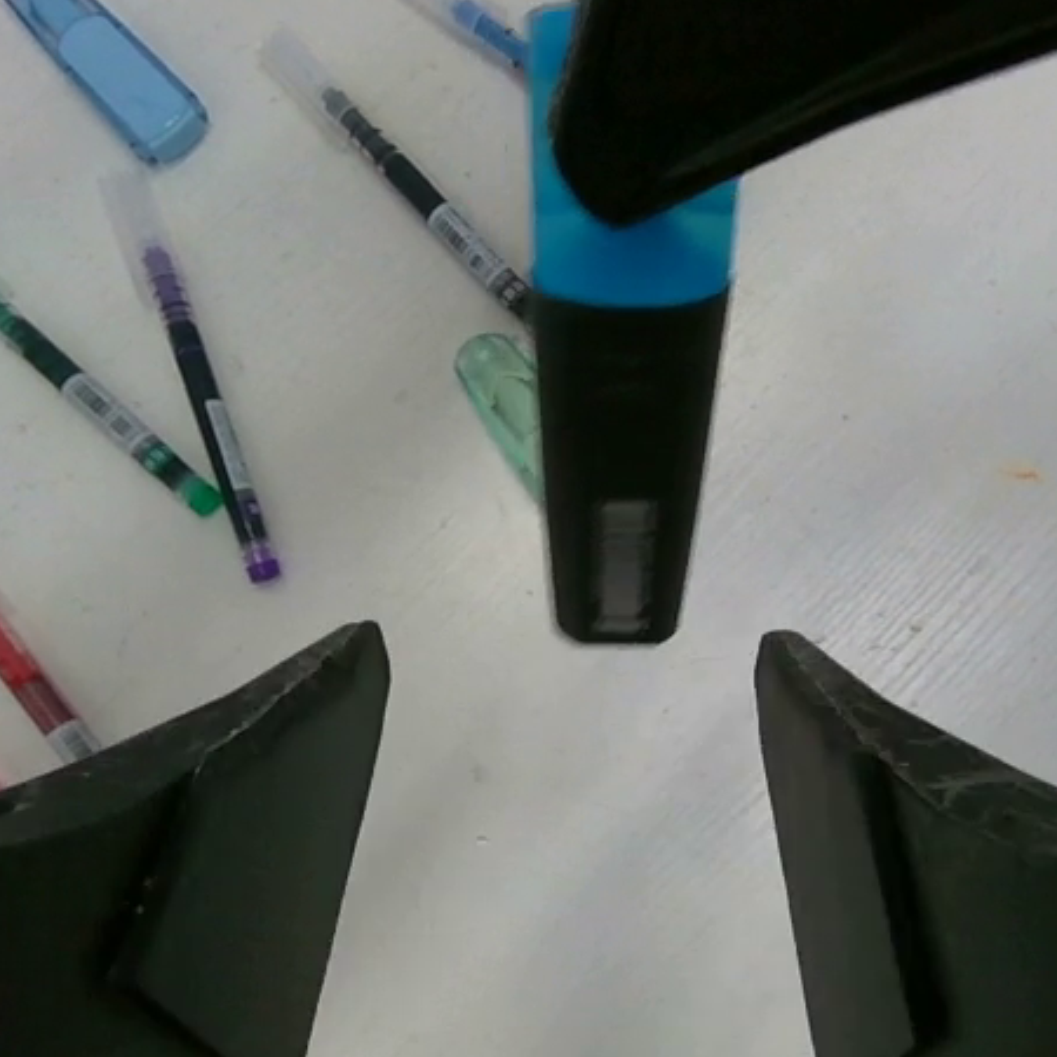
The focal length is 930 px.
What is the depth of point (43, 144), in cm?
30.0
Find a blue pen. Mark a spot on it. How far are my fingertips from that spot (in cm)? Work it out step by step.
Where the fingertips would meet: pixel (566, 650), depth: about 14.9 cm
Blue pen: pixel (144, 102), depth: about 29.1 cm
Ahead = object depth - fingertip depth = 29.1 - 14.9 = 14.2 cm
Right of the fingertips: about -14.0 cm
Down from the fingertips: about -15.8 cm
Total distance = sqrt(ahead^2 + right^2 + down^2) = sqrt(14.2^2 + (-14.0)^2 + (-15.8)^2) = 25.4 cm
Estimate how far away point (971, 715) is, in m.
0.29
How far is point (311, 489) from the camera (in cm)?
29.0
